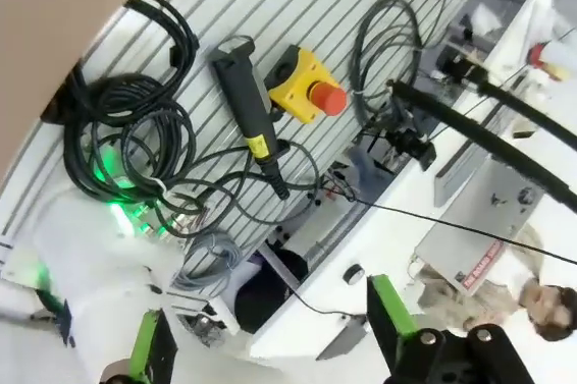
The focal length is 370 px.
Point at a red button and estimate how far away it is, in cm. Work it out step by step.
Pixel: (328, 97)
Opposite edges: (314, 85), (343, 108)
Apparent size = sqrt((343 - 314)^2 + (108 - 85)^2) = 37 px
True size: about 4.8 cm
Depth = focal length * true size / apparent size = 370 * 4.8 / 37 = 48.0 cm
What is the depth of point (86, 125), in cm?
35.9
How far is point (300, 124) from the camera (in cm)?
57.8
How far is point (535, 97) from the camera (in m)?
0.850
